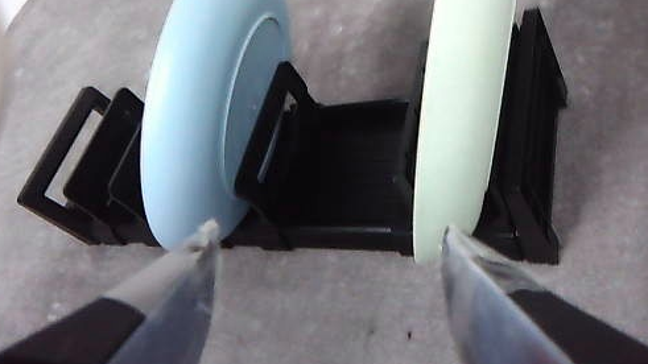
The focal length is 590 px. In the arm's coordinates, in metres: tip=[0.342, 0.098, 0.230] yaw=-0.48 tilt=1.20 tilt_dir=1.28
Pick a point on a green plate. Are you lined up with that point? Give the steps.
Green plate: at (466, 52)
Spot straight below the gripper: below the picture
Gap right in the picture: about 0.036 m
Gap up in the picture: about 0.096 m
Picture right, in the arm's axes = (cos(yaw), sin(yaw)) = (cos(-0.48), sin(-0.48)) = (0.887, -0.462)
Picture up, in the arm's axes = (-sin(yaw), cos(yaw)) = (0.462, 0.887)
Move = gap right * picture right + gap up * picture up = 0.036 * (0.887, -0.462) + 0.096 * (0.462, 0.887) = (0.076, 0.069) m
Goal = tip + move = (0.342, 0.098) + (0.076, 0.069) = (0.418, 0.167) m
Distance to move = sqrt(0.076^2 + 0.069^2) = 0.103 m
Lined up (within 0.02 m)? 0.103 >= 0.02, so no
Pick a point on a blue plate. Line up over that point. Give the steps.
Blue plate: at (207, 123)
Spot straight below the gripper: below the picture
Gap right in the picture: about -0.101 m
Gap up in the picture: about 0.141 m
Picture right, in the arm's axes = (cos(yaw), sin(yaw)) = (cos(-0.48), sin(-0.48)) = (0.887, -0.462)
Picture up, in the arm's axes = (-sin(yaw), cos(yaw)) = (0.462, 0.887)
Move = gap right * picture right + gap up * picture up = -0.101 * (0.887, -0.462) + 0.141 * (0.462, 0.887) = (-0.024, 0.172) m
Goal = tip + move = (0.342, 0.098) + (-0.024, 0.172) = (0.318, 0.270) m
Distance to move = sqrt((-0.024)^2 + 0.172^2) = 0.174 m
Already lined up (within 0.02 m)? 0.174 >= 0.02, so no
